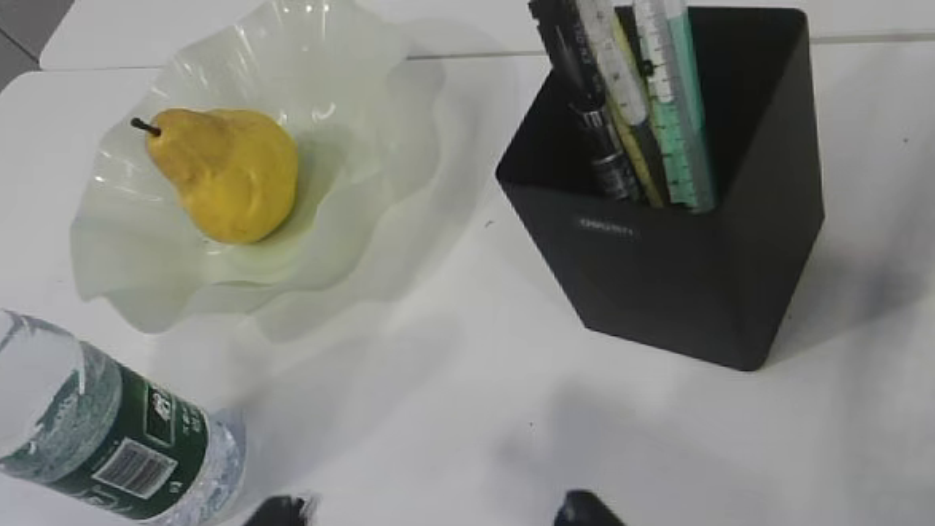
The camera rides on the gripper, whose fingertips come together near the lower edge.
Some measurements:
Q: Does the yellow pear near <228, 160> lie left or right of the jaws?
A: Left
Q: Does the ruler near <677, 118> lie left or right of the jaws?
A: Right
Q: Does the black pen holder near <677, 279> lie left or right of the jaws?
A: Right
Q: Looking at the wrist camera feed, what's the up/down separation between the ruler near <677, 118> and the gripper's pointing line in cm?
A: 3.6 cm up
Q: Give the depth of the ruler near <677, 118> relative to the camera. In cm, please.
A: 25.9 cm
Q: How far ahead of your fingertips is the black pen holder near <677, 279>, counting only the way the gripper faces in cm?
A: 13.3 cm
Q: Along the gripper's pointing direction, how far is the fingertip plane from the yellow pear near <228, 160> in cm?
A: 31.8 cm
